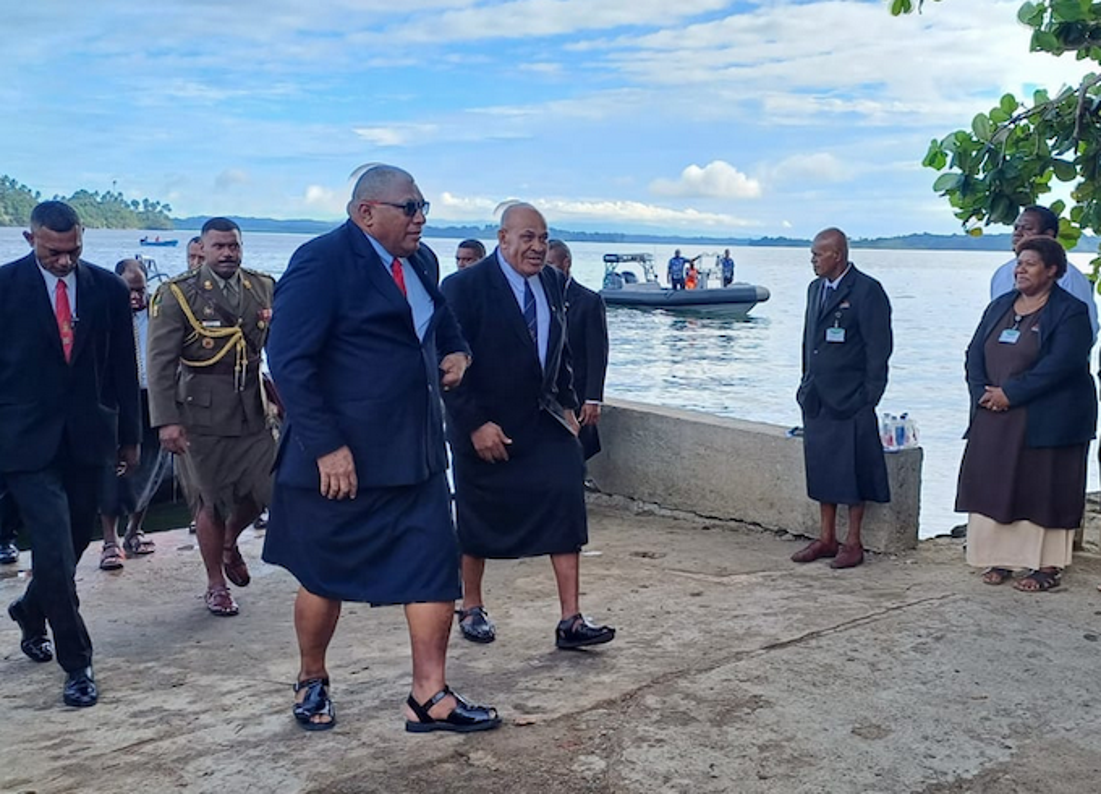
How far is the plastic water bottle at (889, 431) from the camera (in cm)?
715.2
